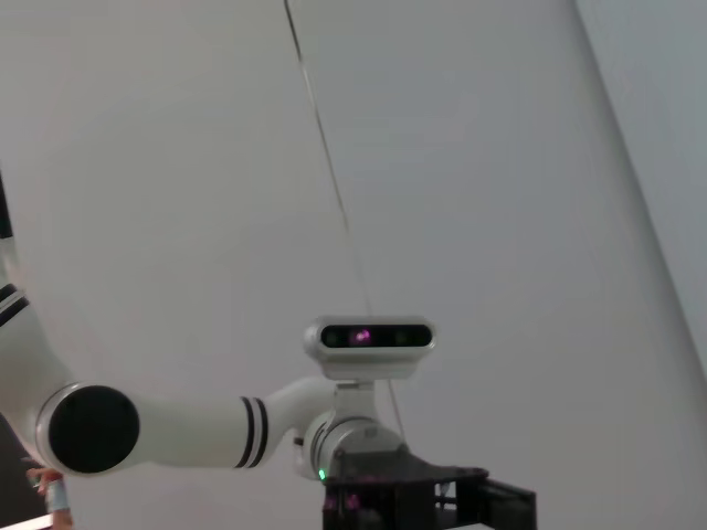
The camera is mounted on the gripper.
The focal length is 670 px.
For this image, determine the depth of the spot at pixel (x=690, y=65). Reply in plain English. Close to 68.0 cm.
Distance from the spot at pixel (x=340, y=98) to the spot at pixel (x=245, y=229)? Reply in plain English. I get 20.2 cm.
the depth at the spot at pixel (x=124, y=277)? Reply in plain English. Depth: 78.8 cm.
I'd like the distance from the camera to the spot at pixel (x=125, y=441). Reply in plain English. Somewhere near 45.0 cm.
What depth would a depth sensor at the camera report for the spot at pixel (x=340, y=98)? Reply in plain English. 83.6 cm.
